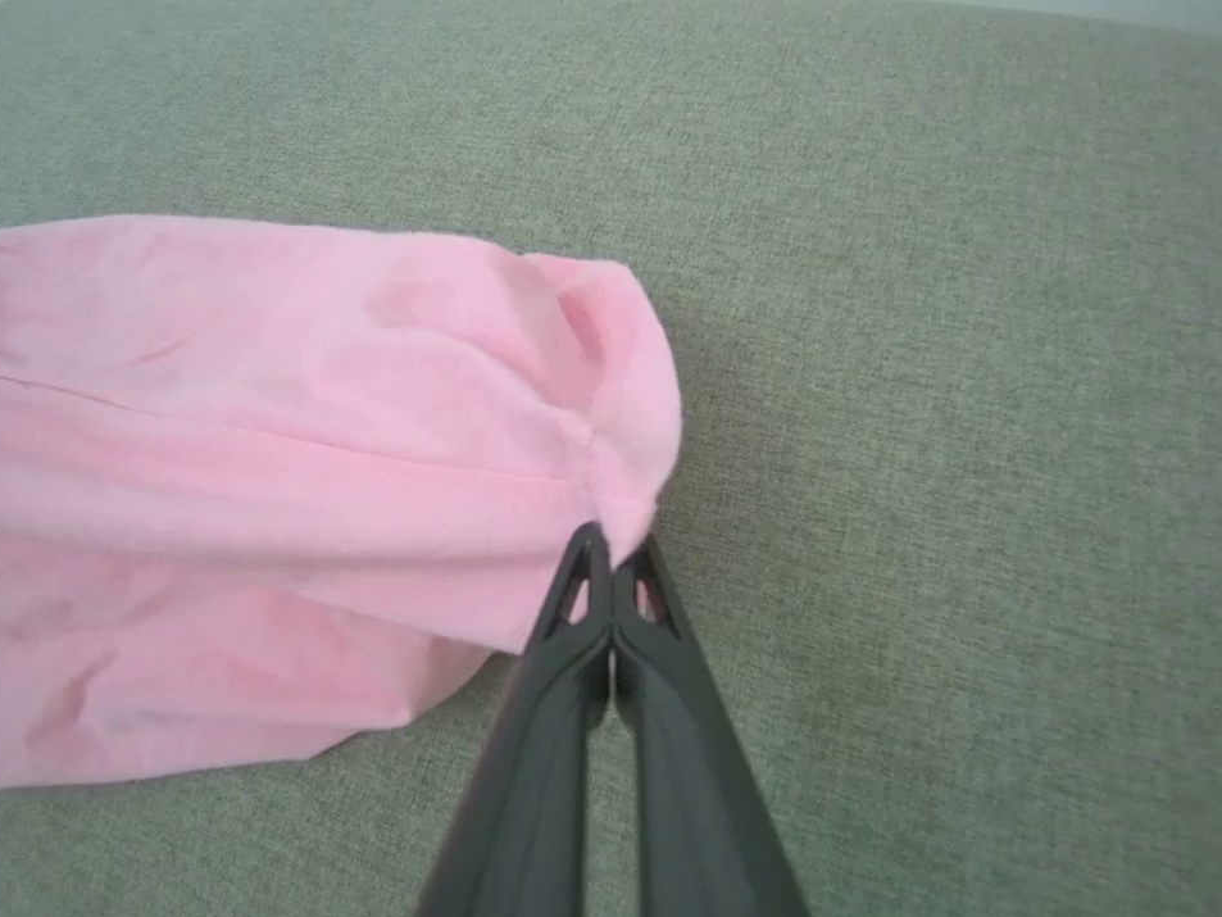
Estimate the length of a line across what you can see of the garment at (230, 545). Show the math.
Real span ~ 15.5 cm
Edge pixels: (194, 218), (255, 762)
Apparent span = sqrt((255 - 194)**2 + (762 - 218)**2) = 547 px
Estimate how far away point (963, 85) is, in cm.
23.3
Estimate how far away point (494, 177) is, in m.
0.23
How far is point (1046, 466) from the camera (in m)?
0.16
